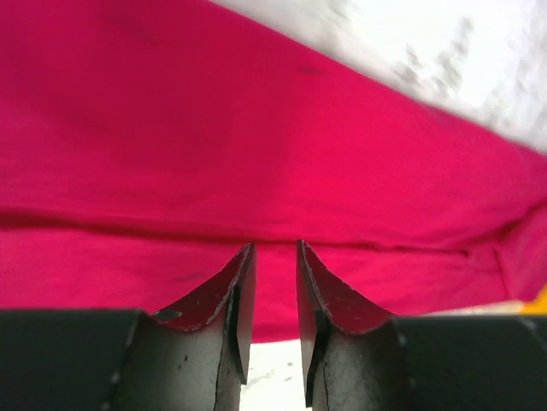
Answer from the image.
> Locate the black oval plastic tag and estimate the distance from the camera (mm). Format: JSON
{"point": null, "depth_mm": null}
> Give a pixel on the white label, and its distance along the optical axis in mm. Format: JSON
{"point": null, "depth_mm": null}
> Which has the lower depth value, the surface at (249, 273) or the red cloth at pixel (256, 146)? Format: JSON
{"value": "surface at (249, 273)"}
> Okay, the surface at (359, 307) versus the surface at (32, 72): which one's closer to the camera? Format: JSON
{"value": "surface at (359, 307)"}
